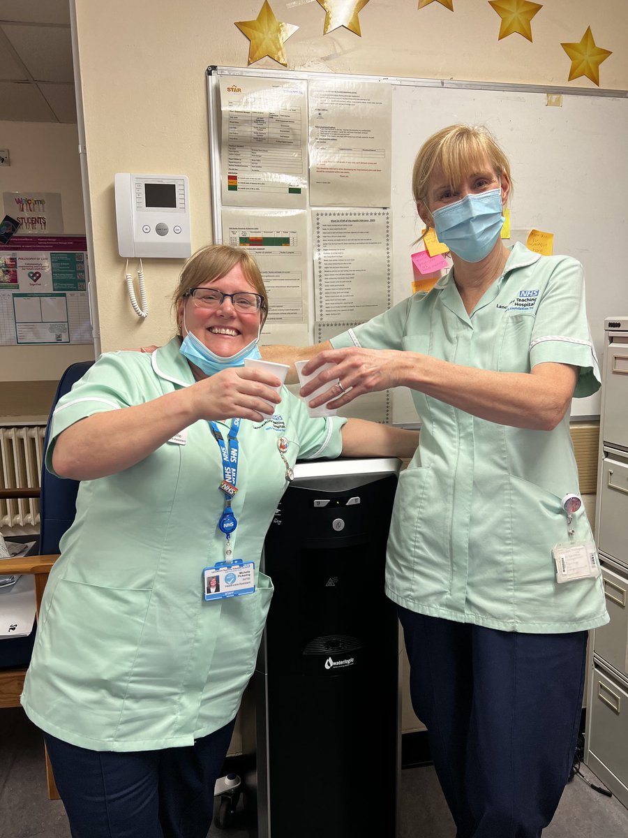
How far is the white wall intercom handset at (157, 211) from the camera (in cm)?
168.2
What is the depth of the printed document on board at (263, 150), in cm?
174.1
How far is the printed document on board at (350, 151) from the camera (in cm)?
180.2
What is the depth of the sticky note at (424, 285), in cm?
189.3
